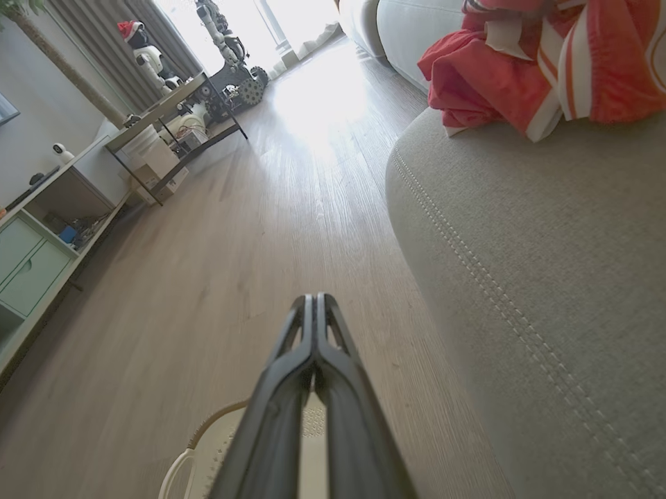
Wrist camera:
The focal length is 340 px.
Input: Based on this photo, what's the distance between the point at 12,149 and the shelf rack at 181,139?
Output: 1.08 m
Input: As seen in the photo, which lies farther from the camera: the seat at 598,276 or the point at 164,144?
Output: the point at 164,144
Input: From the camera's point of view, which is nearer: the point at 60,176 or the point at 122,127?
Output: the point at 60,176
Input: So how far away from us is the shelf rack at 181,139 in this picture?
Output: 2.69 m
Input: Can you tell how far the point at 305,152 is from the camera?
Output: 1.58 m
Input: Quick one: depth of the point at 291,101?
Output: 2.44 m
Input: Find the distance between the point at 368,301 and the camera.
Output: 0.75 m
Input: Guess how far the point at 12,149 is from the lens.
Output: 1.99 m
